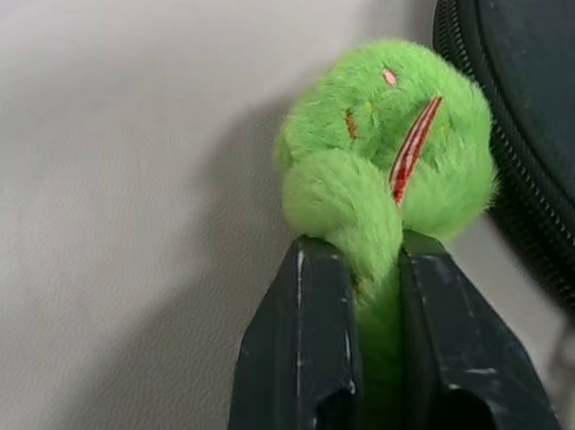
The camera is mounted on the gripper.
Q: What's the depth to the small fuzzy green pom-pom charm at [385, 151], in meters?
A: approximately 0.097 meters
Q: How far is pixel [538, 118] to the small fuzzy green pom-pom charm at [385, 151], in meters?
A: approximately 0.040 meters
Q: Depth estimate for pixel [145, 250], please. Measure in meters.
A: approximately 0.105 meters
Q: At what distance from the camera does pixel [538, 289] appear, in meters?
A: approximately 0.105 meters
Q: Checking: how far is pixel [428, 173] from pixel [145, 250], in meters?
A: approximately 0.055 meters
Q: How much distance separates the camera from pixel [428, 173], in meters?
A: approximately 0.095 meters
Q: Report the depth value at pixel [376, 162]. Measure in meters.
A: approximately 0.097 meters
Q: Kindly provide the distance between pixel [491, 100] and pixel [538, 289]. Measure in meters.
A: approximately 0.040 meters
